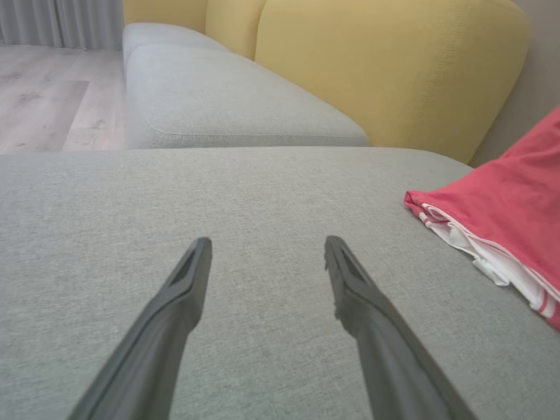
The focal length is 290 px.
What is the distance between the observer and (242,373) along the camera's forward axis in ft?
0.476

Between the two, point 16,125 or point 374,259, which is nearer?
point 374,259

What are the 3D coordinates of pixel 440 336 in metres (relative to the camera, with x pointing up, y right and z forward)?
(-0.087, 0.110, 0.193)

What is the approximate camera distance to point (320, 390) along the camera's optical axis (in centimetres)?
14.8

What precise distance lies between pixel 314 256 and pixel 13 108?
1783 millimetres

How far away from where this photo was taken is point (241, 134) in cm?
56.9

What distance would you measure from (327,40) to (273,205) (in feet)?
2.864

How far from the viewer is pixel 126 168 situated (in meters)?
0.296

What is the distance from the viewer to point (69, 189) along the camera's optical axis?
0.244 meters

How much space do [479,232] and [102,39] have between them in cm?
368.9

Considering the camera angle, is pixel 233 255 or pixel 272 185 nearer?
pixel 233 255

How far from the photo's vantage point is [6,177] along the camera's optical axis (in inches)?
9.73

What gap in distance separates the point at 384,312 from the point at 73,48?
3.773 metres

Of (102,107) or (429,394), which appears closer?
(429,394)

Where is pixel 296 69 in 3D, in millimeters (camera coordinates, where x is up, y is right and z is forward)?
(545, 60, 1121)

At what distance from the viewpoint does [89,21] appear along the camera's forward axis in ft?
8.865

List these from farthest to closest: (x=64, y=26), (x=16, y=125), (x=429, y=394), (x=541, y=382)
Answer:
(x=64, y=26) > (x=16, y=125) > (x=541, y=382) > (x=429, y=394)

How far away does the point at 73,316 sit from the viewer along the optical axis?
149mm

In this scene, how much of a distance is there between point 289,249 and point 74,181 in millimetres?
210

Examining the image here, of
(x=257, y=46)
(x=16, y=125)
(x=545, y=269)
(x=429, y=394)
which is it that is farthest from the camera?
(x=257, y=46)

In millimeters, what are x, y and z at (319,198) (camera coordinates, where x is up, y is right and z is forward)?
(12, 41, 300)

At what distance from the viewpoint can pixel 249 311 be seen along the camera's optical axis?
0.570ft

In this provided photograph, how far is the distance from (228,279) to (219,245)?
3.3 cm
